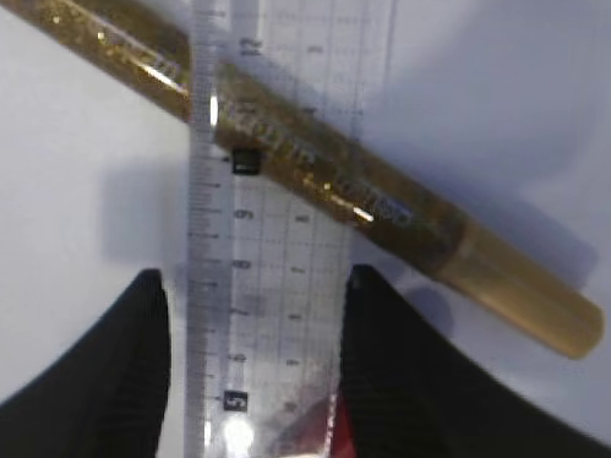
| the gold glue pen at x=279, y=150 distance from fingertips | 3.0cm |
